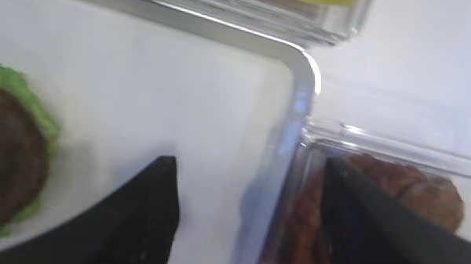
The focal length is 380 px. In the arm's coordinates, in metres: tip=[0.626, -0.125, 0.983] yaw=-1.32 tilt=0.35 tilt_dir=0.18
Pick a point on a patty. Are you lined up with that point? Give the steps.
Patty: at (23, 145)
Spot straight below the gripper: (245, 136)
Gap right in the picture ≈ -0.130 m
Gap up in the picture ≈ -0.002 m
Picture right, in the arm's axes = (cos(yaw), sin(yaw)) = (cos(-1.32), sin(-1.32)) = (0.248, -0.969)
Picture up, in the arm's axes = (-sin(yaw), cos(yaw)) = (0.969, 0.248)
Move = gap right × picture right + gap up × picture up = -0.130 × (0.248, -0.969) + (-0.002) × (0.969, 0.248) = (-0.034, 0.125) m
New position = tip + move = (0.626, -0.125) + (-0.034, 0.125) = (0.592, 0.000) m
Distance to move = √((-0.034)² + 0.125²) = 0.130 m
Lined up (within 0.02 m)? 0.130 ≥ 0.02, so no
